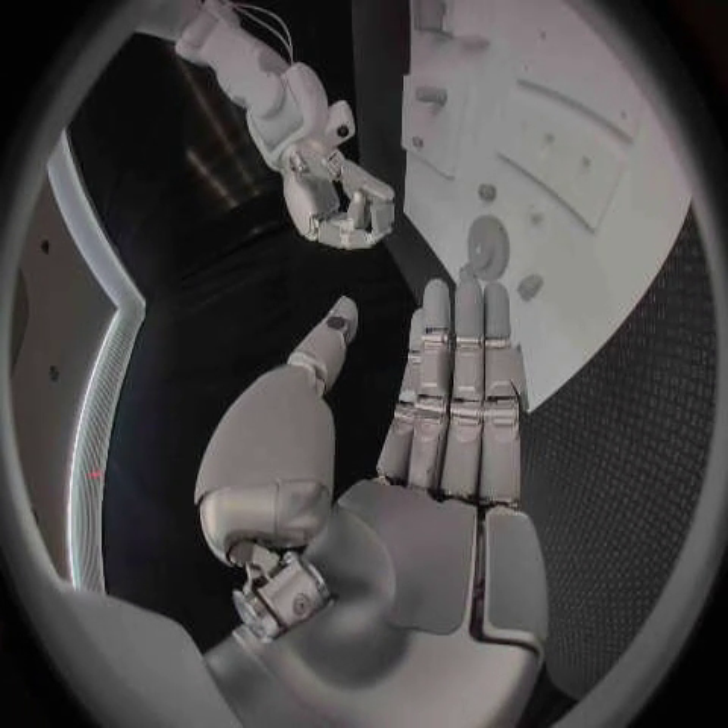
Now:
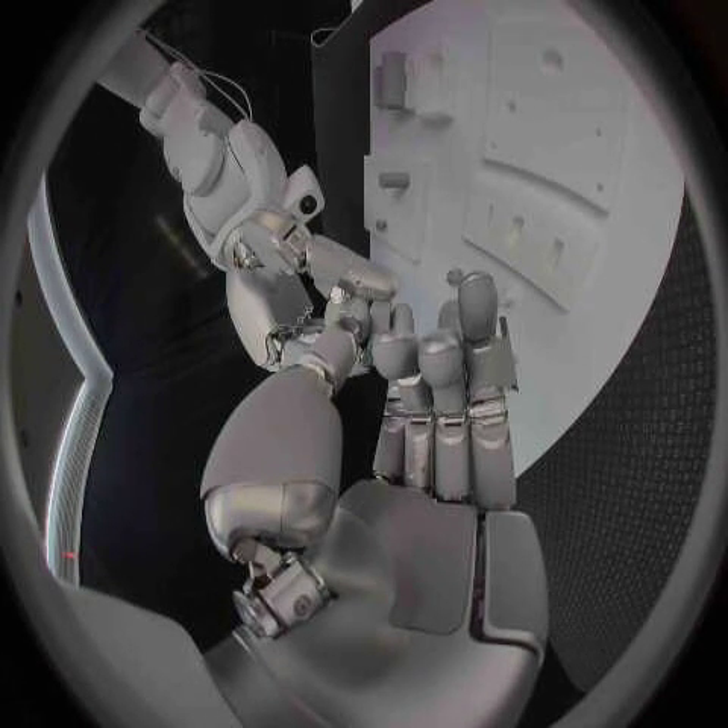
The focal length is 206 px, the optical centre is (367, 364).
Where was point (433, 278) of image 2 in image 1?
[466, 192]
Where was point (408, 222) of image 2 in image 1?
[444, 137]
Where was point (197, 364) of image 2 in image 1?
[231, 286]
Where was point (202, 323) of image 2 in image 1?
[236, 248]
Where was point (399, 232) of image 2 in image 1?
[435, 148]
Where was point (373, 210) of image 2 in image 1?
[411, 127]
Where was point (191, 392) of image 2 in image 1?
[224, 312]
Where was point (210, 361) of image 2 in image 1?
[243, 283]
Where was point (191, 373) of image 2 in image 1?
[225, 295]
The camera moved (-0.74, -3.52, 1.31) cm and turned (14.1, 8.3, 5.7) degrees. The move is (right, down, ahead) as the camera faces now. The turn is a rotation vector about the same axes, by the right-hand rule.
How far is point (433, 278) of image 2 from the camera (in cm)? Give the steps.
In image 1: (466, 192)
Lens distortion: too large to triangulate
Estimated depth: about 23.7 cm
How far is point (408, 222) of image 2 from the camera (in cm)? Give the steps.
In image 1: (444, 137)
Lens distortion: too large to triangulate
Estimated depth: about 23.1 cm
